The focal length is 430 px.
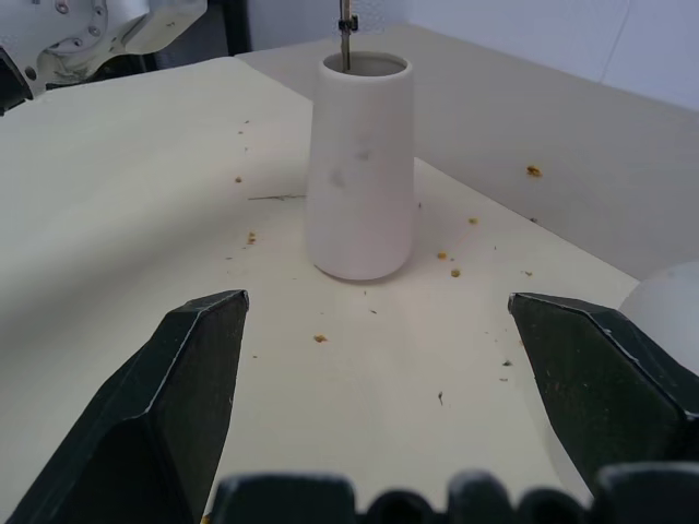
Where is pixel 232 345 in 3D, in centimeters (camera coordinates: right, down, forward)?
(-2.4, 1.8, 9.2)

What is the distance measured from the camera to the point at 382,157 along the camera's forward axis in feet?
0.815

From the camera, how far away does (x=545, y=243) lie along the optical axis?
355 mm

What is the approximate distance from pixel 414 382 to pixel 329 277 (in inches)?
3.96

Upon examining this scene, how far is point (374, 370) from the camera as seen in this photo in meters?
0.256

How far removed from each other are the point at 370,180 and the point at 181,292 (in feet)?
0.497

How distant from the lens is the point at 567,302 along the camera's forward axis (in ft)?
0.279

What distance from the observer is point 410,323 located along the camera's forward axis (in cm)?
28.5

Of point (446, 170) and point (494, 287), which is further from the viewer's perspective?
point (446, 170)

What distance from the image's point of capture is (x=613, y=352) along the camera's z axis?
69mm

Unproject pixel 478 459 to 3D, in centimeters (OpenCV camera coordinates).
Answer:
(6.9, 10.0, 21.7)

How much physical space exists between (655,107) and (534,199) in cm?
37.0

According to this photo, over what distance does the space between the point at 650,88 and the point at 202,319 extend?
0.715 m

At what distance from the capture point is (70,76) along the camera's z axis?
241 millimetres

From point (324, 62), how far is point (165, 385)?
0.230 meters

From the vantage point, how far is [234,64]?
68.1 centimetres

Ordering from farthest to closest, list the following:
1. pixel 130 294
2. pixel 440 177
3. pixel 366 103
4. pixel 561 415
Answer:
pixel 440 177, pixel 130 294, pixel 366 103, pixel 561 415

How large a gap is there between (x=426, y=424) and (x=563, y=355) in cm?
16.4

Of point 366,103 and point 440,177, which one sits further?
point 440,177

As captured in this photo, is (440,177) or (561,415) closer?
(561,415)

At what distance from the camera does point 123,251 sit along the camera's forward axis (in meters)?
0.327

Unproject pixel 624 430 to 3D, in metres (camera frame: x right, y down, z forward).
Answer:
(0.044, 0.026, 0.067)

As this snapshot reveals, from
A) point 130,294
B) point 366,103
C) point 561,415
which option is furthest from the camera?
point 130,294
